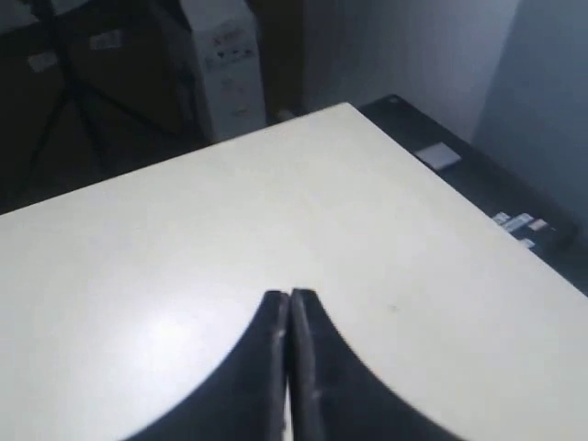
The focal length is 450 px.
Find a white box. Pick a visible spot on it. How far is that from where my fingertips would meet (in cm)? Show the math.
Where the fingertips would meet: at (290, 321), depth ~ 12.0 cm
White box: at (223, 64), depth ~ 148.0 cm
Ahead = object depth - fingertip depth = 148.0 - 12.0 = 136.0 cm
Right of the fingertips ~ -22.3 cm
Down from the fingertips ~ -47.7 cm
Straight-line distance = sqrt(ahead**2 + right**2 + down**2) = sqrt(136.0**2 + (-22.3)**2 + (-47.7)**2) = 145.8 cm
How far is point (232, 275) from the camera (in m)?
0.569
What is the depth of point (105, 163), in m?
1.551
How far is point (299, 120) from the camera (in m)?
0.831
